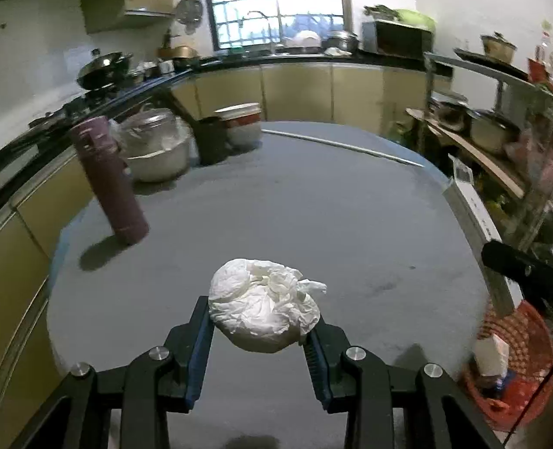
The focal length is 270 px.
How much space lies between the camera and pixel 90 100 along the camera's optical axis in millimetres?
926

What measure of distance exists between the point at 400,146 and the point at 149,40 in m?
2.103

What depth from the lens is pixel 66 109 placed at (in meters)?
0.680

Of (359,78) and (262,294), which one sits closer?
(262,294)

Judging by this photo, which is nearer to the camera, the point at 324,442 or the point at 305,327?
the point at 305,327

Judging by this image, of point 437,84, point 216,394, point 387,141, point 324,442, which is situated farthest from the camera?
point 437,84

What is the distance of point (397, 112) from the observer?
59.44 inches

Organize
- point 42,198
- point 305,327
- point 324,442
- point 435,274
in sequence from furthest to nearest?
point 42,198, point 435,274, point 324,442, point 305,327

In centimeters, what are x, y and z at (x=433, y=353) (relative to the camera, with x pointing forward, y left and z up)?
(23.8, -18.1, -14.1)

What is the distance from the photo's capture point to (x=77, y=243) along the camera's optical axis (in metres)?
0.418

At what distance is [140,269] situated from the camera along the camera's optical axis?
1.192 ft

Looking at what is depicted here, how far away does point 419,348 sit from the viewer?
0.246m

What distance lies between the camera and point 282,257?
370mm

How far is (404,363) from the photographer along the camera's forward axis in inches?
9.29

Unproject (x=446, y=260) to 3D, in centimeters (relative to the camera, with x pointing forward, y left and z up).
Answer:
(33.8, -25.6, -5.0)

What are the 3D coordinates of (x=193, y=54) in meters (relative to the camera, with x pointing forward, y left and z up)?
(1.621, 0.586, 1.279)

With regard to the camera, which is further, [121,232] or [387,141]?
[387,141]

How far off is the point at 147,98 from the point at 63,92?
0.618 metres

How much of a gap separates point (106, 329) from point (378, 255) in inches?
15.33

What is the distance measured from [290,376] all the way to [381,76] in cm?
169.3

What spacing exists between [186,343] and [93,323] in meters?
0.312

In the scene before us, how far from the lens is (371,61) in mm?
1346

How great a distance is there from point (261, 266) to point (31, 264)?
63.7 centimetres
